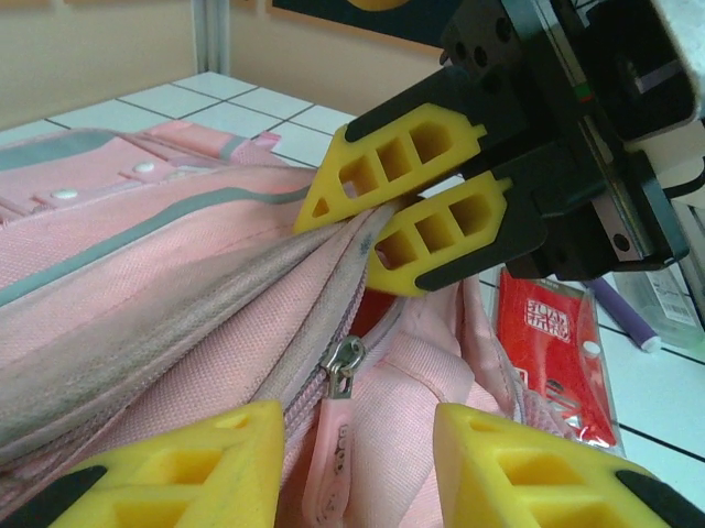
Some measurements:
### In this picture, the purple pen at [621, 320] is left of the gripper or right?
right

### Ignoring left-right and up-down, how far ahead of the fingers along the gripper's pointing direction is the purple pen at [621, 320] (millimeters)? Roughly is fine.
235 millimetres

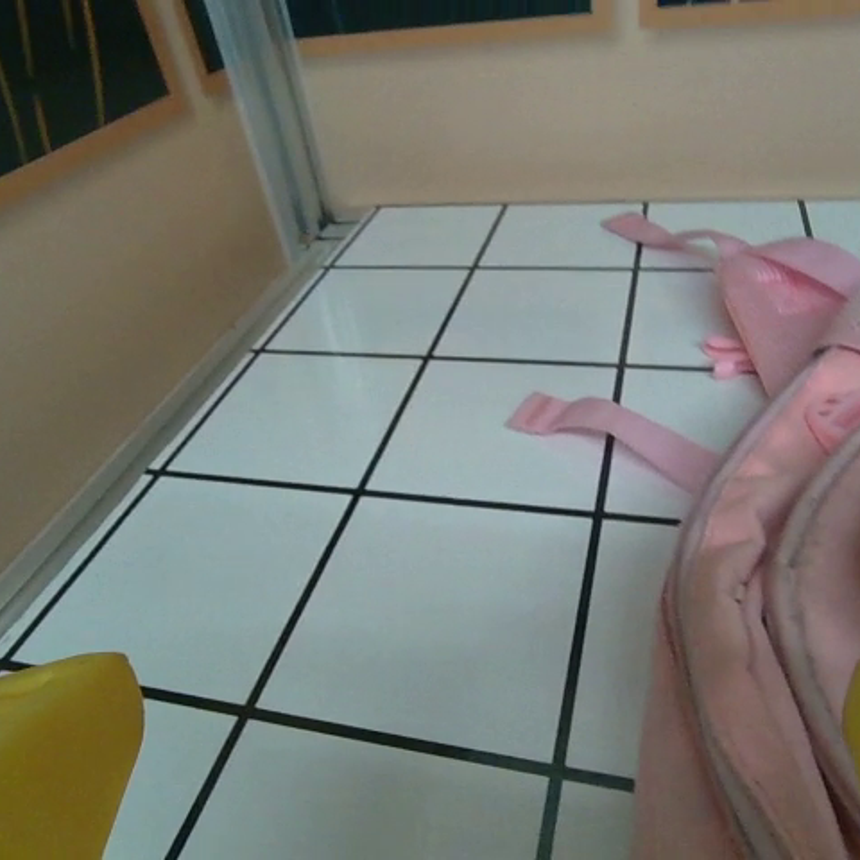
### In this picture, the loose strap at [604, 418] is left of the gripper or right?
right

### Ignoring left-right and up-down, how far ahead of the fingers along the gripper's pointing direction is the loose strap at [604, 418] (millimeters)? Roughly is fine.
205 millimetres

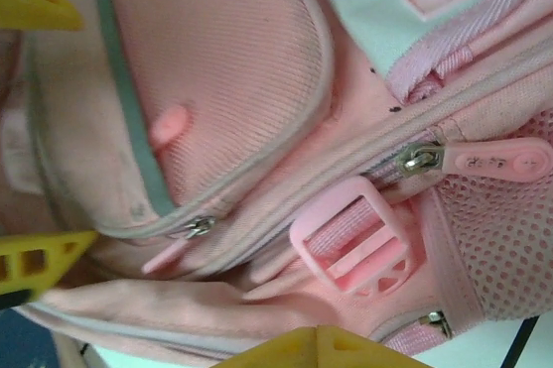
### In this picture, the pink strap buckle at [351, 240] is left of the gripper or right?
right

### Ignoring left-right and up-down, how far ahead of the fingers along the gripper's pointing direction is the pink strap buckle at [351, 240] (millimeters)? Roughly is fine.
38 millimetres

